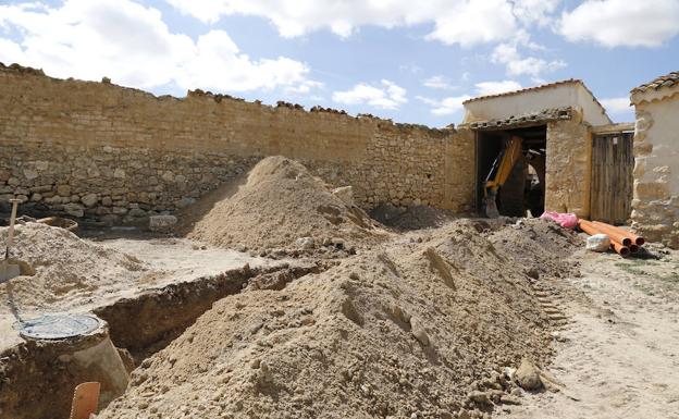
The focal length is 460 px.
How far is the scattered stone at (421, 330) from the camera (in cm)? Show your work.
Edge pixels: (411, 317), (427, 346)
Real size ≈ 26.8 cm
Size in the image = sqrt((427 - 411)^2 + (346 - 317)^2) = 33 px
Distance from the camera = focal length * real size / size in the image = 460 * 26.8 / 33 = 373.6 cm
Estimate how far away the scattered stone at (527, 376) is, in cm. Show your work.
Edge pixels: (527, 359), (527, 391)
Real size ≈ 26.1 cm
Size in the image = 391 - 359 = 32 px
Distance from the camera = focal length * real size / size in the image = 460 * 26.1 / 32 = 375.2 cm
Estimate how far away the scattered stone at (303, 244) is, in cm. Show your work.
Edge pixels: (295, 245), (315, 242)
Real size ≈ 31.3 cm
Size in the image = sqrt((315 - 295)^2 + (245 - 242)^2) = 20 px
Distance from the camera = focal length * real size / size in the image = 460 * 31.3 / 20 = 719.9 cm
